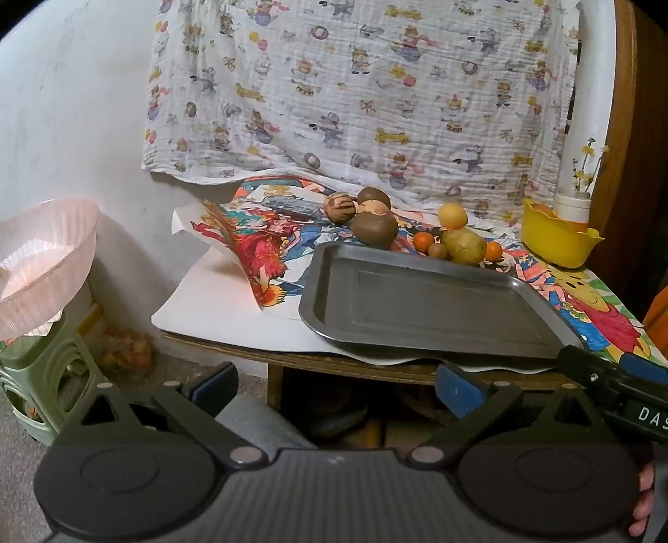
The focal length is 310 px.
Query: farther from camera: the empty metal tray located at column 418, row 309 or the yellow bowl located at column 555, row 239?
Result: yellow bowl
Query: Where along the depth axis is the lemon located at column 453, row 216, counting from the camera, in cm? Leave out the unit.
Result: 57.1
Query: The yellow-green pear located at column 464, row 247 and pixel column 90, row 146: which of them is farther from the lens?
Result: pixel column 90, row 146
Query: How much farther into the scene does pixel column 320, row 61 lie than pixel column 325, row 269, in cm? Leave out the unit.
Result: 16.6
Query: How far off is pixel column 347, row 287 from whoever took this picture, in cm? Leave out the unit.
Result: 32.1
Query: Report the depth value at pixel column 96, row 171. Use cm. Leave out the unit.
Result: 62.7
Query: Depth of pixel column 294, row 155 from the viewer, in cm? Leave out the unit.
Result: 59.8
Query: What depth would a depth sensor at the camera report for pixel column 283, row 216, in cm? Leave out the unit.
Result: 44.6
